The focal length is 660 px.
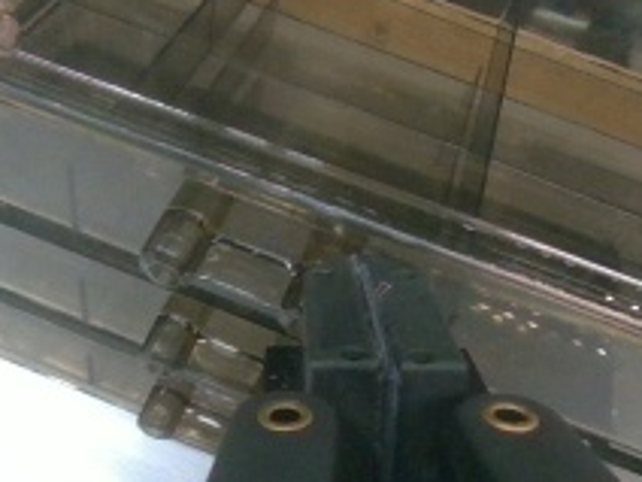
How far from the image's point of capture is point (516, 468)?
6.3 centimetres

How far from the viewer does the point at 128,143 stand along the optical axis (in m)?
0.106

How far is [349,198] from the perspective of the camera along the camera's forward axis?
0.091 m

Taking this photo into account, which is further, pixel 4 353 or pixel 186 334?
pixel 4 353

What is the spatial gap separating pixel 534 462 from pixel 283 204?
48mm

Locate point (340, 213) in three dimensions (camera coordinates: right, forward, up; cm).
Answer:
(0.3, 9.2, 0.4)

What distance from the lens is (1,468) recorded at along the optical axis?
16.2 cm

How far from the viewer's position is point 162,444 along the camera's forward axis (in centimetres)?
17.5

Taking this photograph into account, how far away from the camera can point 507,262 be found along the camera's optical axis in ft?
0.288

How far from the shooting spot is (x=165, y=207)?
0.118 metres

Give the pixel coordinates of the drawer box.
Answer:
(501, 110)

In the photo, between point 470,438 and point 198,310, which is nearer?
point 470,438

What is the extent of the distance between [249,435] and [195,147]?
0.173 feet

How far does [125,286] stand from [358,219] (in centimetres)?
6.8

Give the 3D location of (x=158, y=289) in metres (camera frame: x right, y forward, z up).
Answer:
(-0.033, 0.132, -0.010)

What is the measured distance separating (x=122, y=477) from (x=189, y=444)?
0.019 m

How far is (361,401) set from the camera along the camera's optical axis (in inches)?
3.05

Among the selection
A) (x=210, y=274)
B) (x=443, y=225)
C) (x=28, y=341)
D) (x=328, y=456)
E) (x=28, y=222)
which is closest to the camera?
(x=328, y=456)
